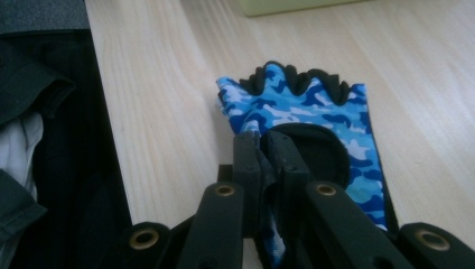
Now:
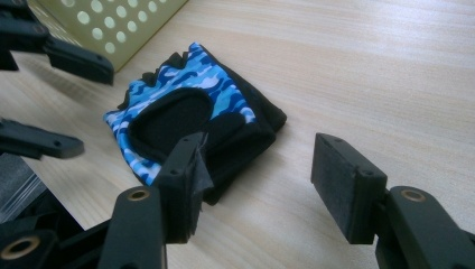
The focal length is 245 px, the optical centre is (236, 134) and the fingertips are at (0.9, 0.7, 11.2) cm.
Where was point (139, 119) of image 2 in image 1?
[272, 134]
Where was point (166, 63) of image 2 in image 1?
[321, 78]
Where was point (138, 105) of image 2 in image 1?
[274, 110]
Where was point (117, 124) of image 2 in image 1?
[239, 109]
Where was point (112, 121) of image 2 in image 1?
[233, 99]
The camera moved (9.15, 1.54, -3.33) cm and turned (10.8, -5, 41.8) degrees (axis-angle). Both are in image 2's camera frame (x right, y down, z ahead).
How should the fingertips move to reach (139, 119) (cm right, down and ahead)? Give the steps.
In image 1: (272, 134)
Lens distortion: small
Corrected for the turn = (272, 134) rotated by (-10.8, 5, -41.8) degrees = (300, 145)
Parallax in x = 300 − 139 = 161 px
Pixels from centre = 300 − 236 = 64 px
Depth = (focal length × move right − pixels from centre × move ahead) ÷ parallax = (245 × 9.15 − 64 × (-3.33)) ÷ 161 = (2241.75 − (-213.12)) ÷ 161 = 2454.87 ÷ 161 = 15.2 cm
Right of the camera = (x − centre x) × depth ÷ focal length = (139 − 236) × 15.2 ÷ 245 = -6.0 cm
Down from the camera = (y − centre y) × depth ÷ focal length = (119 − 134) × 15.2 ÷ 245 = -0.9 cm
Offset = (right, down, depth) − fingertips = (-6.0, -0.9, 15.2) − (0.9, 0.7, 11.2) = (-6.9, -1.6, 4.0) cm
Would closing now pinch that exact spot? no
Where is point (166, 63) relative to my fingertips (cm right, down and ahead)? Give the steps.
In image 1: (321, 78)
Lens distortion: small
Corrected for the turn = (321, 78) rotated by (-10.8, 5, -41.8) degrees = (297, 72)
Parallax in x = 297 − 166 = 131 px
Pixels from centre = 297 − 236 = 61 px
Depth = (focal length × move right − pixels from centre × move ahead) ÷ parallax = (245 × 9.15 − 61 × (-3.33)) ÷ 131 = (2241.75 − (-203.13)) ÷ 131 = 2444.88 ÷ 131 = 18.7 cm
Right of the camera = (x − centre x) × depth ÷ focal length = (166 − 236) × 18.7 ÷ 245 = -5.3 cm
Down from the camera = (y − centre y) × depth ÷ focal length = (63 − 134) × 18.7 ÷ 245 = -5.4 cm
Offset = (right, down, depth) − fingertips = (-5.3, -5.4, 18.7) − (0.9, 0.7, 11.2) = (-6.2, -6.1, 7.5) cm
Would closing now pinch that exact spot? no
